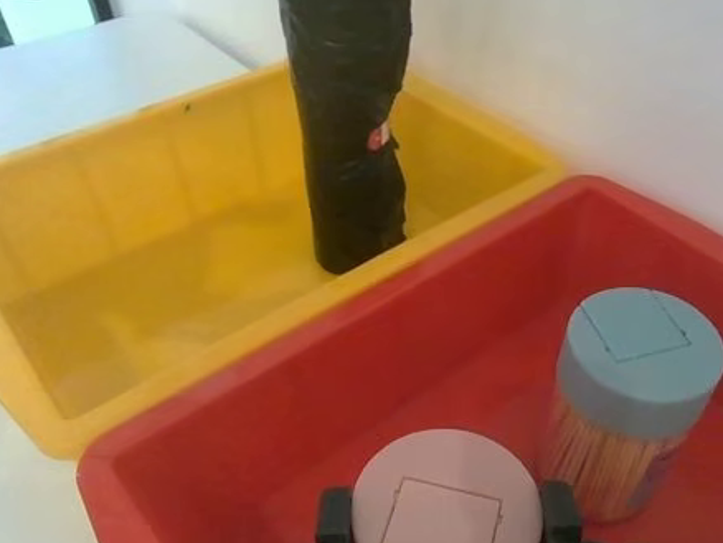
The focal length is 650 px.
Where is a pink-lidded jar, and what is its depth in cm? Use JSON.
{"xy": [446, 505], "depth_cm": 17.1}
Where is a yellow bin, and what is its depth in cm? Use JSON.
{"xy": [106, 263], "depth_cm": 34.8}
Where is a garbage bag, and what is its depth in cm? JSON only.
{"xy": [347, 18], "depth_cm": 24.1}
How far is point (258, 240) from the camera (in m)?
0.363
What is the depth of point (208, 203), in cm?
37.1
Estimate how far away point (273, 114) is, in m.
0.364
